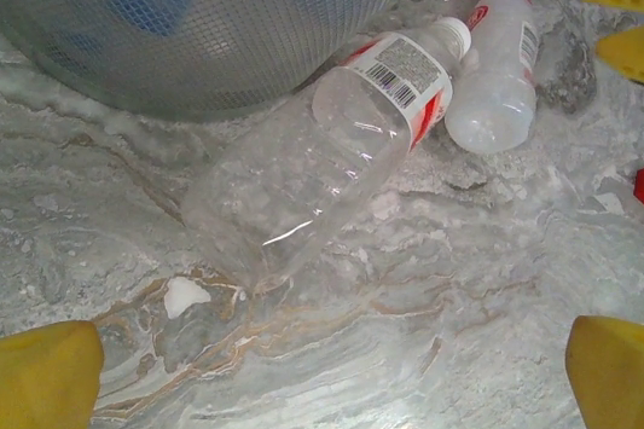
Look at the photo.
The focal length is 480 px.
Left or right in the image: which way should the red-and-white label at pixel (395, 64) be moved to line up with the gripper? left
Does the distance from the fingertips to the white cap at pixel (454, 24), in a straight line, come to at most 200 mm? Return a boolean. false
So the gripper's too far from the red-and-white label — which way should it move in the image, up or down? up
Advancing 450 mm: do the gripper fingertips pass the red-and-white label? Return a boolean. true
